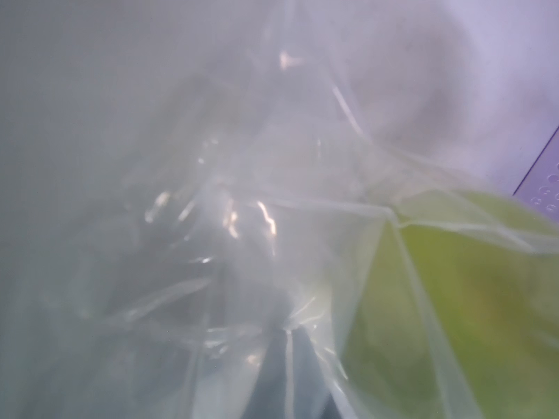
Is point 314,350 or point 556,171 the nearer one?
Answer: point 314,350
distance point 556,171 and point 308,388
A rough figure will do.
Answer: roughly 14 in
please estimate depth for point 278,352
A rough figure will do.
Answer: roughly 3 in
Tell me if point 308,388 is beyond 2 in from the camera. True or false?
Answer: true
